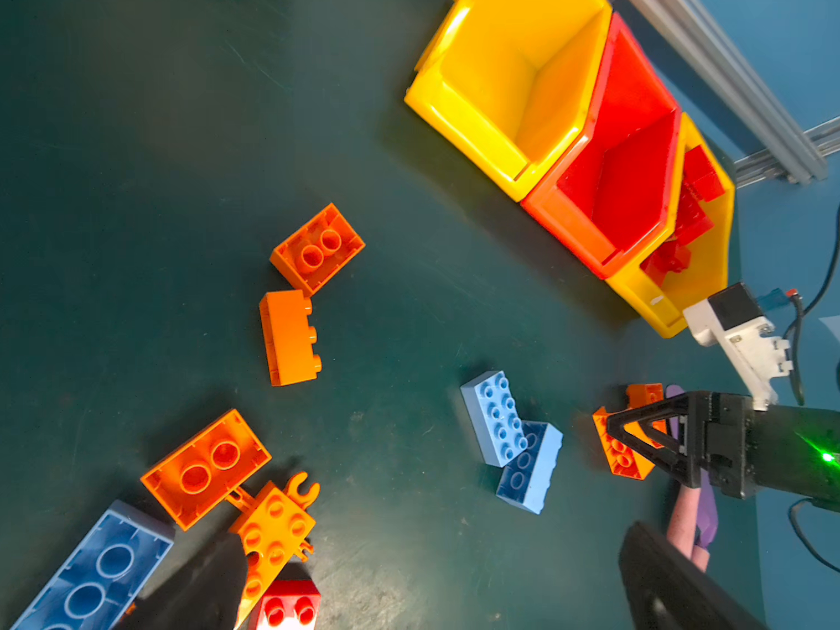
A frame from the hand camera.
Query: If the gripper moved sideways into the orange brick near column 198, row 474, which side of the gripper, left or right, would trail behind the contact, as the camera sees it?
Result: right
Query: To keep a tool well away from the blue brick near column 526, row 474, on which side of the orange brick near column 198, row 474 should it wait, left or right in the image?
Result: left
